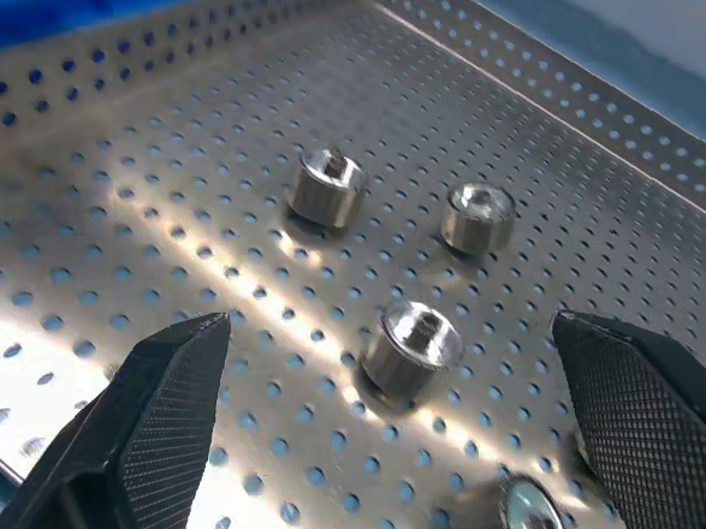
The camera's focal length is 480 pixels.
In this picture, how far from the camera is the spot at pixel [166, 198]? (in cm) Maybe 22.0 cm.
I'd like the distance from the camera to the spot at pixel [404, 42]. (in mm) It's about 404 mm away.
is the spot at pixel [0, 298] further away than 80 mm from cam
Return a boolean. True
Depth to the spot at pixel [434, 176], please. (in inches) The spot at pixel [434, 176] sits about 12.0 in away.
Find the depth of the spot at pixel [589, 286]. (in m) Somewhere near 0.288 m.
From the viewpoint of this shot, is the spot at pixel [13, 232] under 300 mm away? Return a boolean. True
